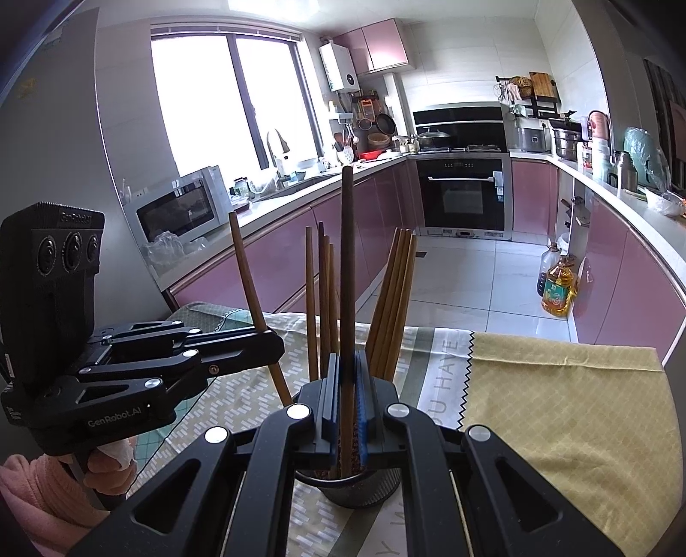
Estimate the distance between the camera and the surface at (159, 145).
911mm
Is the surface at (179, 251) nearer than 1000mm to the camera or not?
yes
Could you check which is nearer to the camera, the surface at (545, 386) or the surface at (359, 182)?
the surface at (545, 386)
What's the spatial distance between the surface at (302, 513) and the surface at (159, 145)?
1501mm
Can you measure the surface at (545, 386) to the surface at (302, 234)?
1032mm
